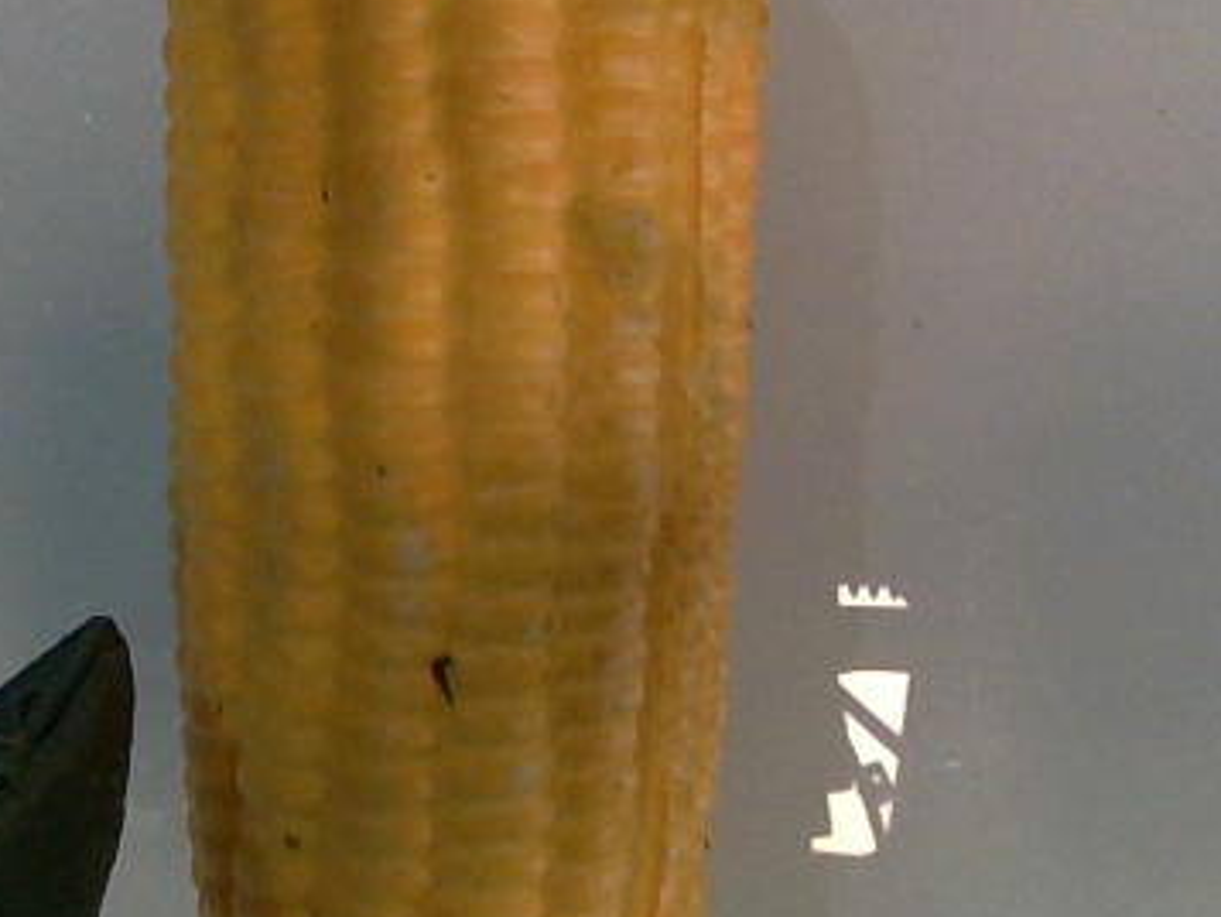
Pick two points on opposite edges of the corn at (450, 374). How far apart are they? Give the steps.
True size ~ 4.6 cm
Edge pixels: (172, 374), (743, 374)
Apparent size = 743 - 172 = 571 px
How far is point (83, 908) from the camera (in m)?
0.092
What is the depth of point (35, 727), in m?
0.086
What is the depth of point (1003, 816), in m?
0.151
